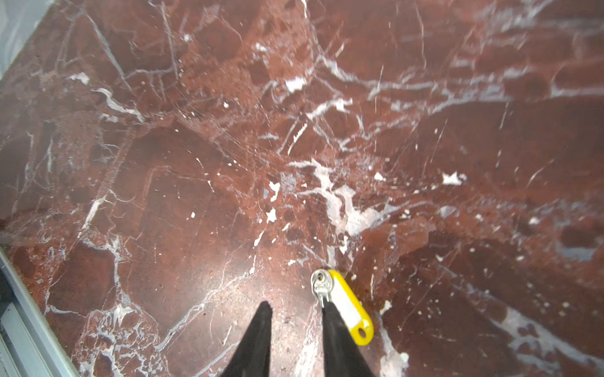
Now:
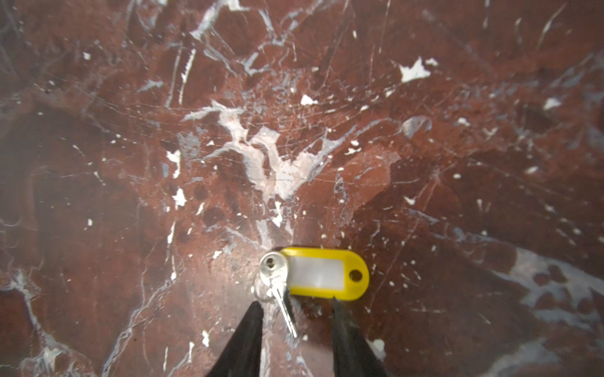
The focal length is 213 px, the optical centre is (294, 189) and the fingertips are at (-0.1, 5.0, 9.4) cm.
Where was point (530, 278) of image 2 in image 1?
[515, 329]
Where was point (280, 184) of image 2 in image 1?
[349, 225]
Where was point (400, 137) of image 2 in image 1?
[438, 216]
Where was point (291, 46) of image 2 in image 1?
[374, 142]
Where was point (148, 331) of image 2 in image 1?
[218, 309]
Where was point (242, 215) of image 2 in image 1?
[317, 239]
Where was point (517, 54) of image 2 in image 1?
[515, 187]
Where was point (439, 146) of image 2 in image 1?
[462, 228]
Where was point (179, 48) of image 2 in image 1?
[296, 120]
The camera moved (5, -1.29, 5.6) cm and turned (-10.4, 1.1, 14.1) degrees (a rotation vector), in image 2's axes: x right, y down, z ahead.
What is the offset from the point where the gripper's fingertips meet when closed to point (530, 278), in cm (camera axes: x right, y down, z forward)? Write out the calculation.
Same point in image 1: (515, 329)
Lens distortion: small, but non-square pixels can throw off triangulation
Estimated depth: about 8.5 cm
Right of the camera: about 9.5 cm
Down from the camera: about 3.3 cm
From the fingertips = (right, down, depth) - fingertips = (9.5, 3.3, 8.5) - (-0.1, 5.0, 9.4) = (9.6, -1.7, -0.9) cm
Would closing now pinch that exact spot? no
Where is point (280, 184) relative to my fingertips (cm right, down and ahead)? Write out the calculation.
Same point in image 1: (349, 225)
Lens distortion: small
Without the rotation = (349, 225) rotated by (10.4, -1.1, -14.1) degrees = (347, 173)
Shift in x = 347 - 280 = 67 px
Pixels from centre = 347 - 294 = 53 px
Depth = (focal length * move right - pixels from centre * move ahead) / shift = (213 * 5 - 53 * 5.6) / 67 = (1065 - 296.8) / 67 = 768.2 / 67 = 11.5 cm
Right of the camera = (x - centre x) * depth / focal length = (280 - 294) * 11.5 / 213 = -0.8 cm
Down from the camera = (y - centre y) * depth / focal length = (184 - 189) * 11.5 / 213 = -0.3 cm
From the fingertips = (right, down, depth) - fingertips = (-0.8, -0.3, 11.5) - (-0.1, 5.0, 9.4) = (-0.7, -5.3, 2.1) cm
Would closing now pinch that exact spot? no
